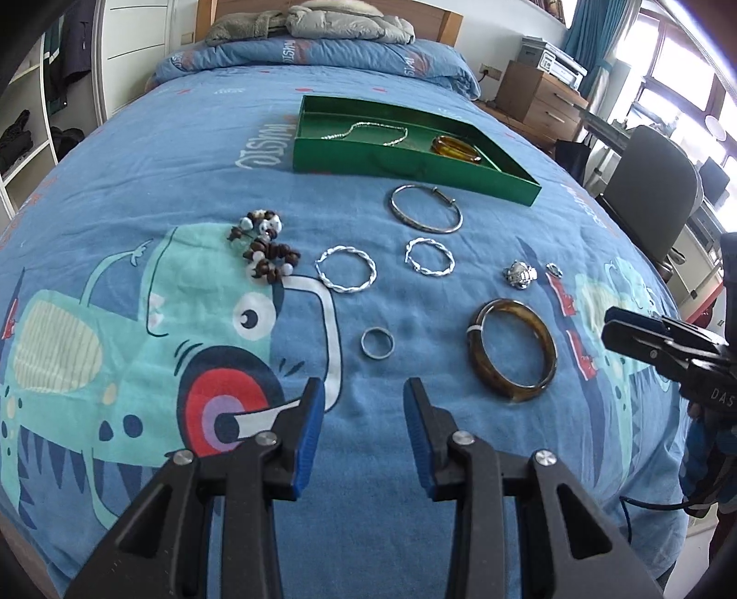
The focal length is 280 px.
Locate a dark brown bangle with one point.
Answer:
(511,347)

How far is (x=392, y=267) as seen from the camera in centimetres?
20.0

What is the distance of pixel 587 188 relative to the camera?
140.0 cm

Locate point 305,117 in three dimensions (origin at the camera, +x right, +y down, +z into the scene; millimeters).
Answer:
(-90, -292, 349)

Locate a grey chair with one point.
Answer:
[646, 185]

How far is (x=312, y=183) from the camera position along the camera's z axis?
23.9cm

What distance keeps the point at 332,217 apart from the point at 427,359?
13.2 cm

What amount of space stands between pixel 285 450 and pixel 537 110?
80.88 inches

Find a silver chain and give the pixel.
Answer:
(371, 124)

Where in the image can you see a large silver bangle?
(425,209)

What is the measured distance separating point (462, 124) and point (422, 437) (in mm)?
514

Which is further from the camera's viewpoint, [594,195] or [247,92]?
[594,195]

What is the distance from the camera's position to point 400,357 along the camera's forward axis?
0.543 feet

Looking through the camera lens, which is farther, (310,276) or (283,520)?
(310,276)

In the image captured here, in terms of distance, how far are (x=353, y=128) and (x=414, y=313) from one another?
1.019ft

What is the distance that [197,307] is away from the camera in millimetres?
156

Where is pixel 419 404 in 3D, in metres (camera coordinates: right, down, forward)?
(0.020, 0.034, 0.097)

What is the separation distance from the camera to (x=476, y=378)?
16.4 cm

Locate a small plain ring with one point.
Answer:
[377, 343]

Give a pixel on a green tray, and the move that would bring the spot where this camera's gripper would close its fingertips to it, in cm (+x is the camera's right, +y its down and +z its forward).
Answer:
(415, 163), offset (5.2, -18.3, 12.4)

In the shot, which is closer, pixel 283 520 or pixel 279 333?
pixel 283 520

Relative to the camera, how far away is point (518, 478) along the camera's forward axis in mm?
63

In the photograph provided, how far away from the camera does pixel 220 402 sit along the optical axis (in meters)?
0.13
